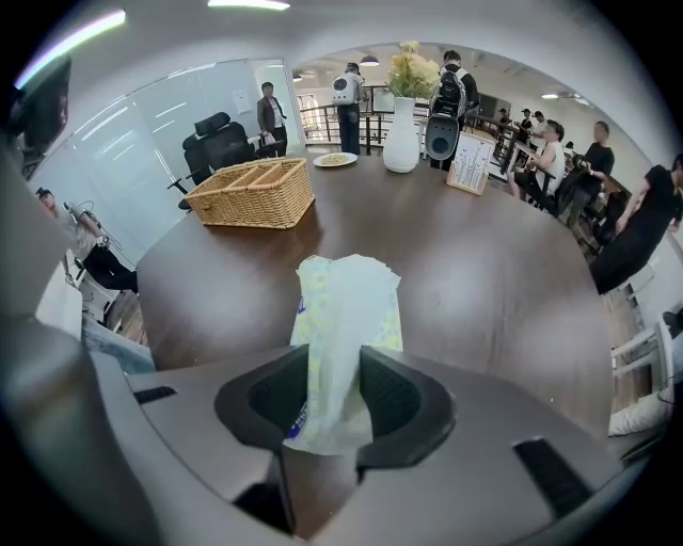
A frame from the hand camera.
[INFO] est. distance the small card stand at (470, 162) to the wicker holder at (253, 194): 51 cm
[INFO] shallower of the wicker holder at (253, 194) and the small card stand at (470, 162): the wicker holder
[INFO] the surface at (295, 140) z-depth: 355 cm
